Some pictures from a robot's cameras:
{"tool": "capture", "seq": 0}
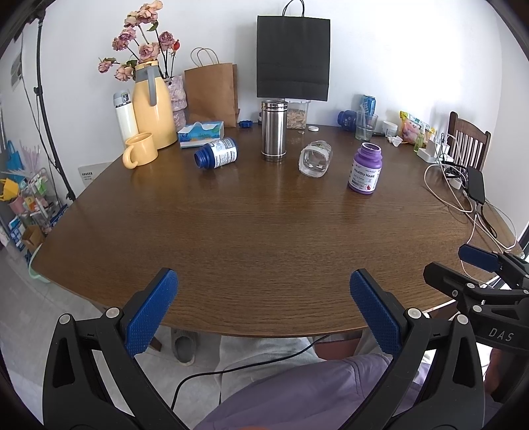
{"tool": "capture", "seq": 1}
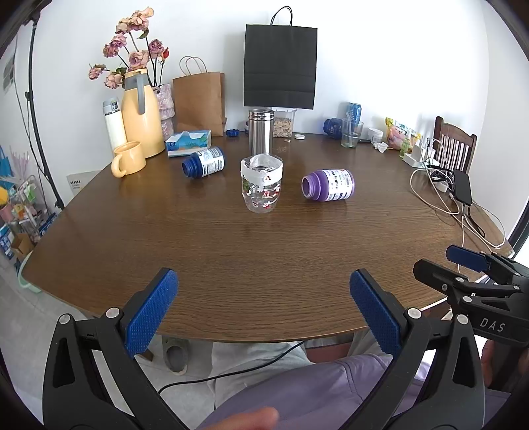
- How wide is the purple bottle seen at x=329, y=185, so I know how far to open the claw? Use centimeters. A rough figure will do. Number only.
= 6
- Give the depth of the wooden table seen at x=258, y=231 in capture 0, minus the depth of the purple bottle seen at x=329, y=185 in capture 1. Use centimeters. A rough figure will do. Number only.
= -5
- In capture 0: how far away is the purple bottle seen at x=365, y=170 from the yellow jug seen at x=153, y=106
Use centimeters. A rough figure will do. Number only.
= 61
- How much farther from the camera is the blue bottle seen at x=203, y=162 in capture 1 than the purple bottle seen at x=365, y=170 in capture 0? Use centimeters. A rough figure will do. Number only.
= 8
